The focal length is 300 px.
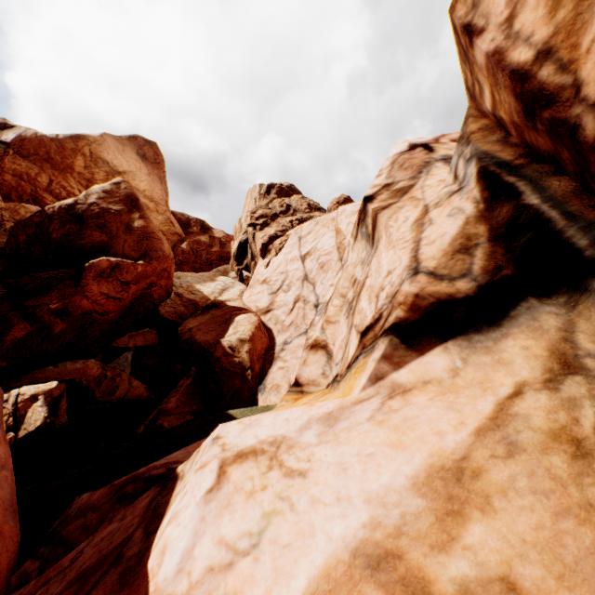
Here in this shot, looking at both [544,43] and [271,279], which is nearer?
[544,43]

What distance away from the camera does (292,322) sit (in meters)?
20.6

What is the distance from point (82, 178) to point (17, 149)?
538cm

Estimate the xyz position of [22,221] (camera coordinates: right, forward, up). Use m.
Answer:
(-19.16, 20.75, 5.28)

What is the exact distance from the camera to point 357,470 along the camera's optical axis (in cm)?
367

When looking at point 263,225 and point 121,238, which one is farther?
point 263,225

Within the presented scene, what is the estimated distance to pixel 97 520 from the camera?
7461 mm

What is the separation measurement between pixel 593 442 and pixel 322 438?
9.96 ft

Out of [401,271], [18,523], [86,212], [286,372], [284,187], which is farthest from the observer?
[284,187]

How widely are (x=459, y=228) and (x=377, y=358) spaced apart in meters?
2.59

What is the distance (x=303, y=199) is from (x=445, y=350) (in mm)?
31513

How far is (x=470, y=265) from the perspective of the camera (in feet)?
15.7

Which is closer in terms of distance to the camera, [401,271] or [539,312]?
[539,312]

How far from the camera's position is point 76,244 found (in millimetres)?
20719

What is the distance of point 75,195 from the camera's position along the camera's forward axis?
1258 inches

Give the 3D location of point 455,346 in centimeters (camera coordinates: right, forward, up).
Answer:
(243, 458, -75)

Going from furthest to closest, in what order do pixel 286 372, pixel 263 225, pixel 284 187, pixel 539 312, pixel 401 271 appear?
pixel 284 187 > pixel 263 225 > pixel 286 372 > pixel 401 271 > pixel 539 312

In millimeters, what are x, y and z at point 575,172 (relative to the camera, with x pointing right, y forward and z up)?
(3897, 4164, 1750)

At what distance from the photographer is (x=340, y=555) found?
296 cm

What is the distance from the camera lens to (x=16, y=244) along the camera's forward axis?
2097cm

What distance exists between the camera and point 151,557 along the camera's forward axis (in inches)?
159

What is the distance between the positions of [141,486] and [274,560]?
21.5ft

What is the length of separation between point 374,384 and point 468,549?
7.58ft
